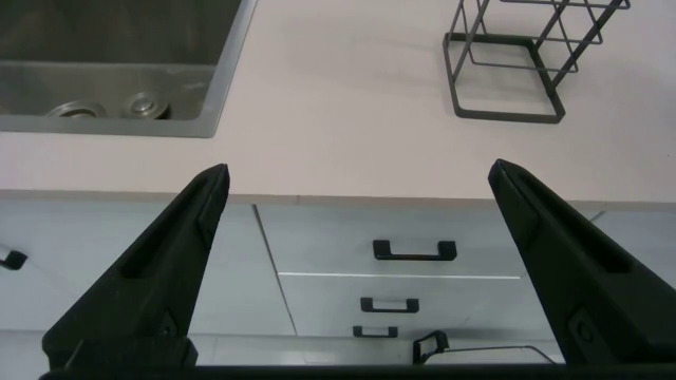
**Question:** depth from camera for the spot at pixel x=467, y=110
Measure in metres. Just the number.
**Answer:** 0.39

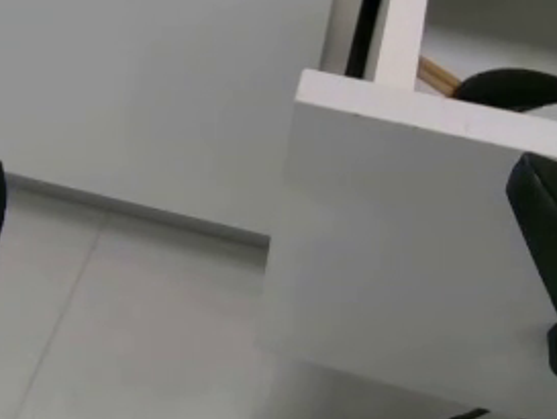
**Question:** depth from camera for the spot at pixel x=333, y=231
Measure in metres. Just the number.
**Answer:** 0.25

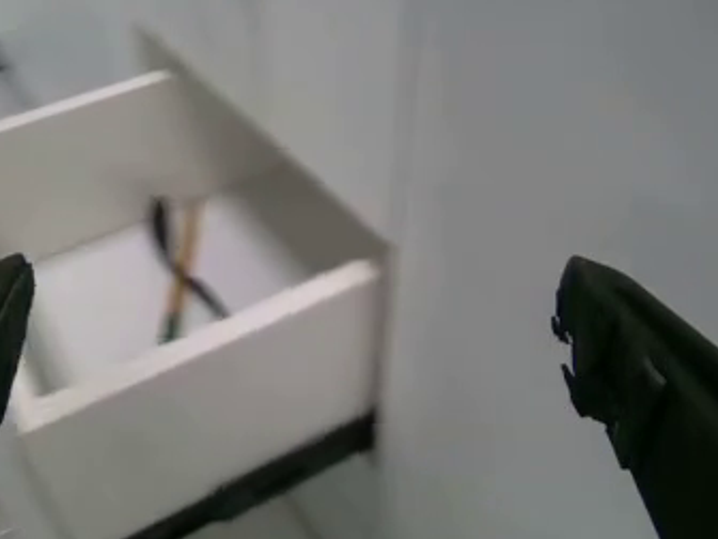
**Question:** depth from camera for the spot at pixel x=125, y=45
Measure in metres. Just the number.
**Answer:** 0.64

